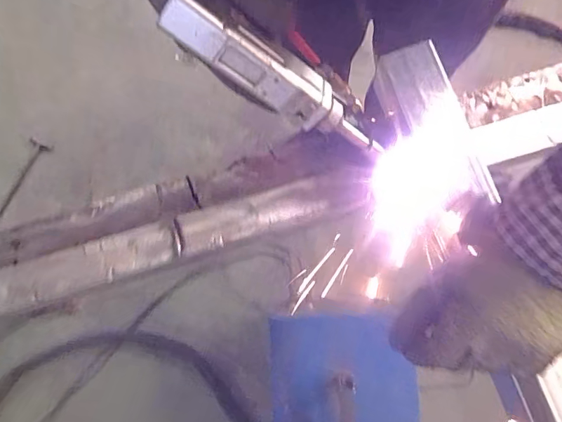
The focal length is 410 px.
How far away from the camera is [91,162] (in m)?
1.24

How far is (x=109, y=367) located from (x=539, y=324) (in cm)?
111.3

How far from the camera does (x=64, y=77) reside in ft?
4.59

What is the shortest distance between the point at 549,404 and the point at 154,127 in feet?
3.97

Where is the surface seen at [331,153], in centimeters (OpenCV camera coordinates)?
(5.2, -5.5, 41.0)

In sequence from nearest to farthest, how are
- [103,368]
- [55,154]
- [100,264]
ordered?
[100,264]
[103,368]
[55,154]

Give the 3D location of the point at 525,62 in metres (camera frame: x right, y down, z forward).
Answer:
(0.770, -0.461, 1.265)

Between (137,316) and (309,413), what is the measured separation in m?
0.61

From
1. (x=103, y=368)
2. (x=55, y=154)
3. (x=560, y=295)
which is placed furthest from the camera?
(x=55, y=154)

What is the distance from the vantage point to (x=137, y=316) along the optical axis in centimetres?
111.0

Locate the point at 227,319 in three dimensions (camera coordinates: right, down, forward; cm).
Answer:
(-14.1, 29.9, 112.2)

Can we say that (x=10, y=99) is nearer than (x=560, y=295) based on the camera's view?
No

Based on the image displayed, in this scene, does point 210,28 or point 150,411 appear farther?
point 150,411

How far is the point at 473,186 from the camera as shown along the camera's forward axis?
34.7 cm

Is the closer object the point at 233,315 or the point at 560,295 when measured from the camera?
the point at 560,295

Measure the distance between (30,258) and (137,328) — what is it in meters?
0.76

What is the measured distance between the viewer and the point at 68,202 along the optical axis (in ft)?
3.94

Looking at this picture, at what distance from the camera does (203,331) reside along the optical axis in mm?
1119

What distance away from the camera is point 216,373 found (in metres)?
1.09

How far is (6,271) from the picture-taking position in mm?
413

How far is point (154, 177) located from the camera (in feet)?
4.08

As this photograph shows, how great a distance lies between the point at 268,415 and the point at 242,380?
127 mm

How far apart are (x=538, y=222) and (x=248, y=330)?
938 millimetres
